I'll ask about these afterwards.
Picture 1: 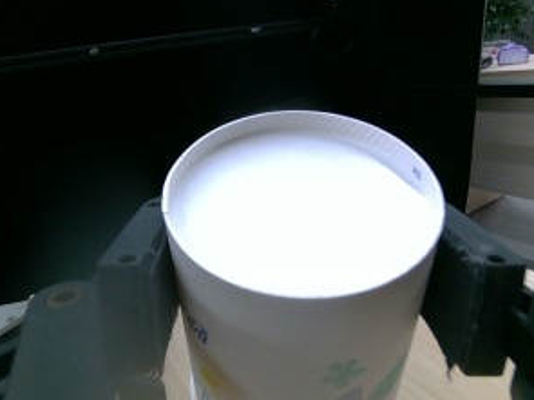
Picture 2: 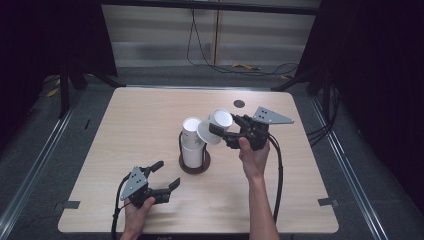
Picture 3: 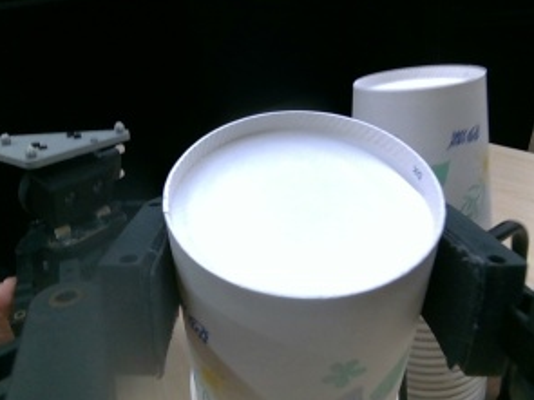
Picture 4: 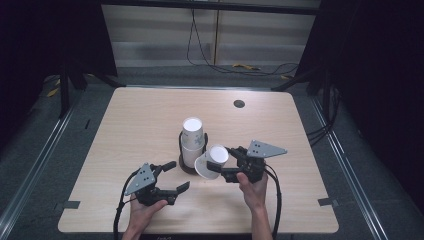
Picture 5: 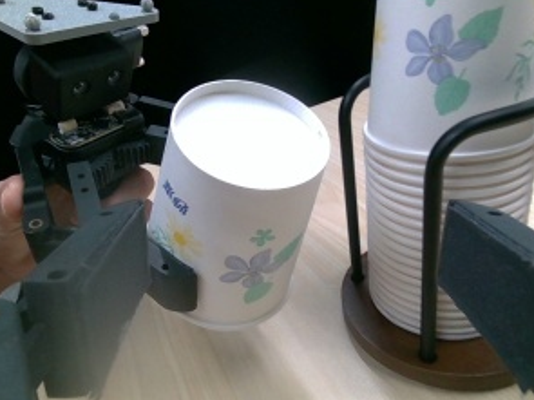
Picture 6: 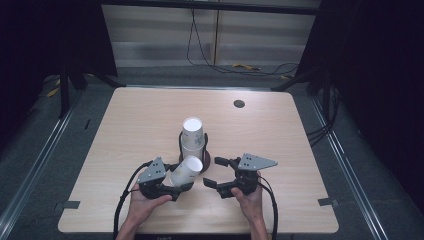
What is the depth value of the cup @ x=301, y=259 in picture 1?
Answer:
0.07 meters
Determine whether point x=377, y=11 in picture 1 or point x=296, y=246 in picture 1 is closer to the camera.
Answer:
point x=296, y=246 in picture 1
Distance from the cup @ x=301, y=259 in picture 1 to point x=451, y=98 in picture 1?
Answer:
1.42 meters
